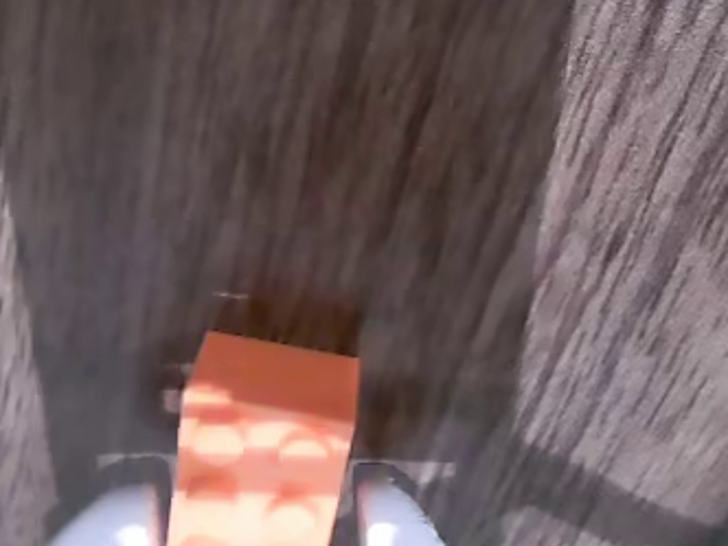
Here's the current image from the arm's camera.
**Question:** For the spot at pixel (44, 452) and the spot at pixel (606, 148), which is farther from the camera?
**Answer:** The spot at pixel (44, 452), by depth.

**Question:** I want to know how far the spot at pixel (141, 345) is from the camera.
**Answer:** Estimated at 3.4 inches.

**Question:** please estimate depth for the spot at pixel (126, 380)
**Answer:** About 3.5 inches.

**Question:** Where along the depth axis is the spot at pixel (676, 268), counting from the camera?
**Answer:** About 3.1 inches from the camera.

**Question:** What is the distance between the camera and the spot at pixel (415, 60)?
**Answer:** The depth is 2.8 inches.

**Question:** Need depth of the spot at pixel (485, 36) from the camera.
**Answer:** About 2.7 inches from the camera.

